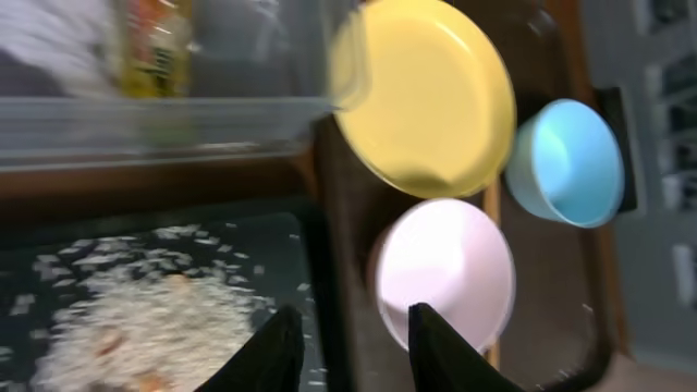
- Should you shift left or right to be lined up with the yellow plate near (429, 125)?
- Right
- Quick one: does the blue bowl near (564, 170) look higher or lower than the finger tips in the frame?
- Higher
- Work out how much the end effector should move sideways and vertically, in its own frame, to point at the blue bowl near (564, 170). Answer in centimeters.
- 22.8 centimeters to the right, 6.8 centimeters down
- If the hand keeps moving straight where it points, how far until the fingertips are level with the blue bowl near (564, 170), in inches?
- 11.0 inches
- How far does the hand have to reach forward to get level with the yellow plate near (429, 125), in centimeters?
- 25.0 centimeters
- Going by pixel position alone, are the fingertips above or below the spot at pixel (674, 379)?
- Above
